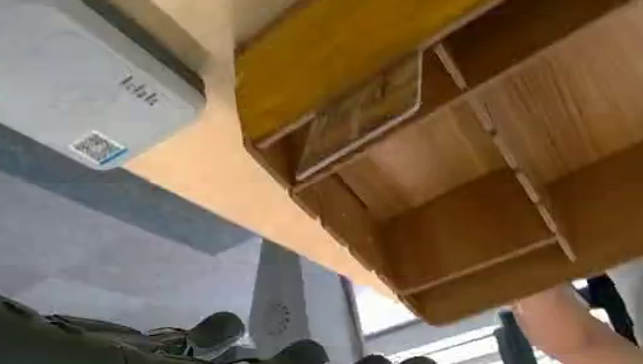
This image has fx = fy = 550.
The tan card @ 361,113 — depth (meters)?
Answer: Seen from the camera, the tan card @ 361,113 lies at a depth of 0.218 m.
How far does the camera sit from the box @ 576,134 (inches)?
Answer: The estimated depth of the box @ 576,134 from the camera is 12.1 in.
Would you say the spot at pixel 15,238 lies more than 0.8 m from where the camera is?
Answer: yep
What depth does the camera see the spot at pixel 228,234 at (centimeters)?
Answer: Seen from the camera, the spot at pixel 228,234 lies at a depth of 209.4 cm.
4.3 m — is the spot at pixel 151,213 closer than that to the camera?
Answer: yep
